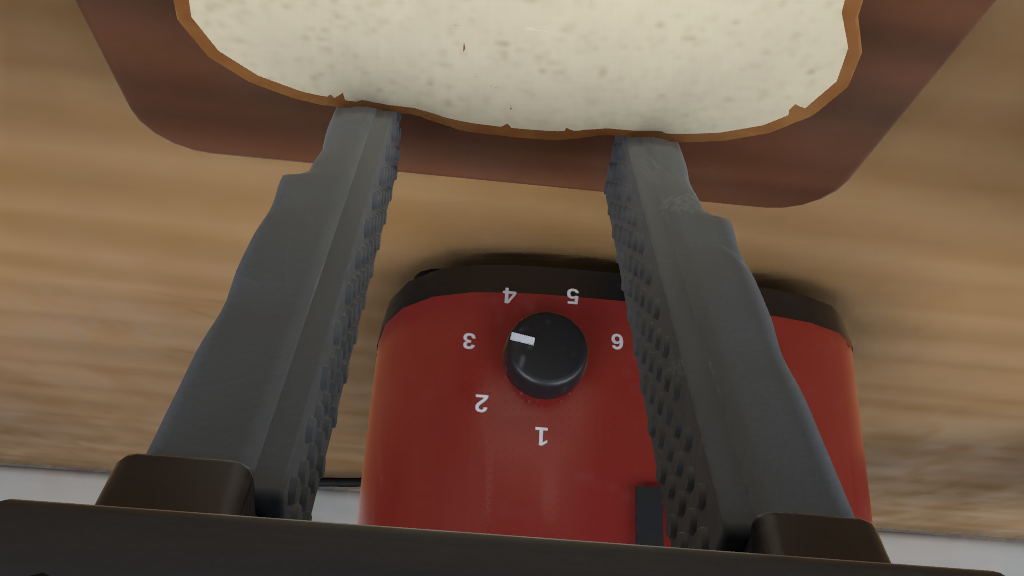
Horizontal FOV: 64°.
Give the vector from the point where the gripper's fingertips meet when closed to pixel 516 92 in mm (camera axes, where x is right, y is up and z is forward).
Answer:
(2, 5, -23)

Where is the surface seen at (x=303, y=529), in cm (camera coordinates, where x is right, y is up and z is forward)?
(-1.6, -1.8, 6.2)

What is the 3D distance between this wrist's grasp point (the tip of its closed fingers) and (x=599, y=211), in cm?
7.4

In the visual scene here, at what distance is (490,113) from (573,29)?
25 millimetres

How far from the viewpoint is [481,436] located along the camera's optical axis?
22.8 cm

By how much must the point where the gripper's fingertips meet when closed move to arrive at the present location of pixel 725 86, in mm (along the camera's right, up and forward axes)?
(37, 5, -27)

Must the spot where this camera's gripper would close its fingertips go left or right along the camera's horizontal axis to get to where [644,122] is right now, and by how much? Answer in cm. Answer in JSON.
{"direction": "right", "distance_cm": 2.5}

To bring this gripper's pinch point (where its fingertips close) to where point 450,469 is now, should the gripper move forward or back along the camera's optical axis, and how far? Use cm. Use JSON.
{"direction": "forward", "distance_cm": 5.9}

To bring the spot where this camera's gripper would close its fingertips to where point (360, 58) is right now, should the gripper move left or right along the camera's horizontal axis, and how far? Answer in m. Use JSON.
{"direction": "left", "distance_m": 0.024}

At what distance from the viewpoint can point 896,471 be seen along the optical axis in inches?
18.12

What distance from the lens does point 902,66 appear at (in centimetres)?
15.0

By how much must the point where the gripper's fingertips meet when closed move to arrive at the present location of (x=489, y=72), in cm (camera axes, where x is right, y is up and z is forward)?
(-0.3, 0.7, -2.7)

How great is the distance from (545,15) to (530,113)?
2.4 cm

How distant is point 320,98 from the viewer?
0.484 feet

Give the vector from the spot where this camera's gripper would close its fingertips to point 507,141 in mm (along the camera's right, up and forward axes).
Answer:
(0, 2, 12)

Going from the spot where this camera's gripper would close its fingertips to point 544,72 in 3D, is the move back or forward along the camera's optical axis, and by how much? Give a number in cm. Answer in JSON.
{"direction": "back", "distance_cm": 2.8}

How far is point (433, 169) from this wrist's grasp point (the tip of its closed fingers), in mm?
28

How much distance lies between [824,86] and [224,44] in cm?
10.0

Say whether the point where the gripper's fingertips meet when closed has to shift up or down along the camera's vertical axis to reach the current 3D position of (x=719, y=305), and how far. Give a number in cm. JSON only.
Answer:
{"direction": "down", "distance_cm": 3.2}

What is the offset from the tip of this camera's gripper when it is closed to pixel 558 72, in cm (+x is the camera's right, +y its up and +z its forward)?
(0.9, 0.7, -2.8)
